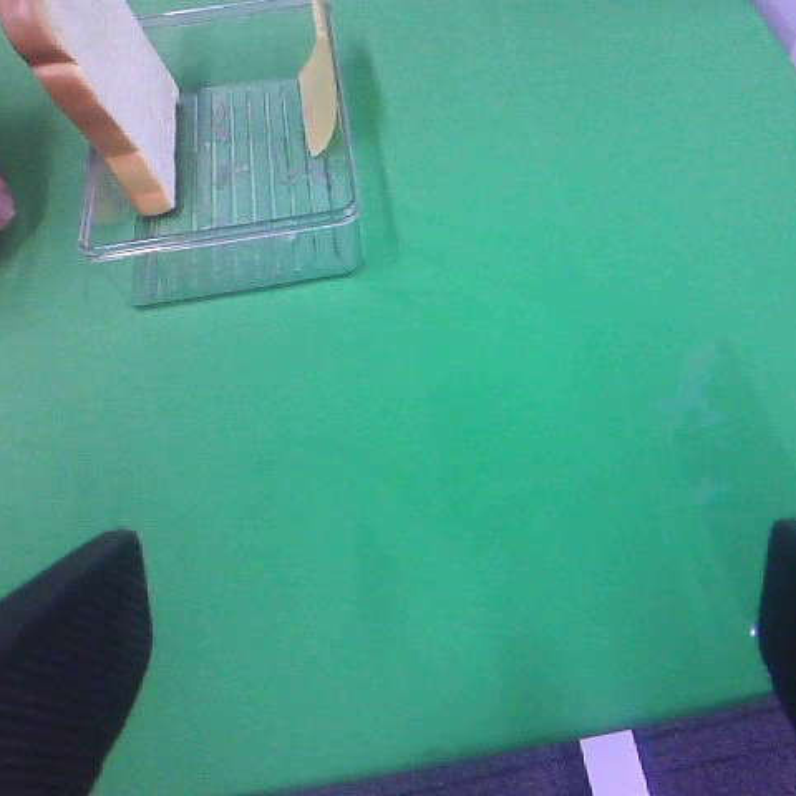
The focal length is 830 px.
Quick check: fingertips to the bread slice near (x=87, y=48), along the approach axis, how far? Approximately 0.321 meters.
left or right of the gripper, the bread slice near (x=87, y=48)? The answer is left.
